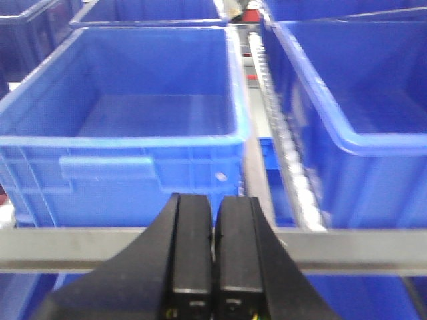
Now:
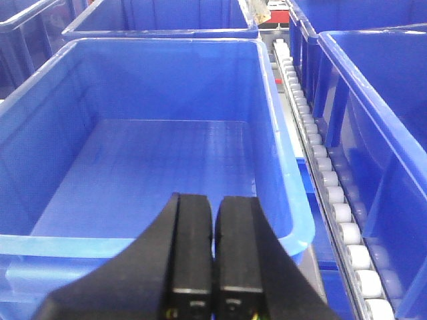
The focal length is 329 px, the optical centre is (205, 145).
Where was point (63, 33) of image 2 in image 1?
[70, 23]
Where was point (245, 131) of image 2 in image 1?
[220, 101]
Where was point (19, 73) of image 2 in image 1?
[30, 59]
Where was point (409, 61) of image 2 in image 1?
[348, 44]
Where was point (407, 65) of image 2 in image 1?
[347, 47]
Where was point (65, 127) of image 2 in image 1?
[76, 96]
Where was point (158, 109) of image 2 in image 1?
[149, 86]
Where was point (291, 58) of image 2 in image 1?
[262, 48]
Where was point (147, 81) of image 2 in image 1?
[139, 62]
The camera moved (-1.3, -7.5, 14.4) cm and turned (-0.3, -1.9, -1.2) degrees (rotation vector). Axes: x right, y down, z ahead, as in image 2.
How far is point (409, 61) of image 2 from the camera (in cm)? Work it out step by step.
Match in image 1: (348, 44)
Lens distortion: small
Without the rotation = (348, 44) rotated by (0.3, 1.9, 1.2) degrees = (364, 44)
Shift in x = 364 − 409 = -45 px
Pixels from centre = 364 − 205 = 159 px
Depth = (focal length × move right − pixels from centre × move ahead) / shift = (329 × (-1.3) − 159 × 14.4) / (-45) = (-427.7 − 2289.6) / (-45) = -2717.3 / (-45) = 60.4 cm
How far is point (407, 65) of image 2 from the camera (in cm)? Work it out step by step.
Match in image 1: (347, 47)
Lens distortion: small
Without the rotation = (347, 47) rotated by (0.3, 1.9, 1.2) degrees = (362, 47)
Shift in x = 362 − 407 = -45 px
Pixels from centre = 362 − 205 = 157 px
Depth = (focal length × move right − pixels from centre × move ahead) / shift = (329 × (-1.3) − 157 × 14.4) / (-45) = (-427.7 − 2260.8) / (-45) = -2688.5 / (-45) = 59.7 cm
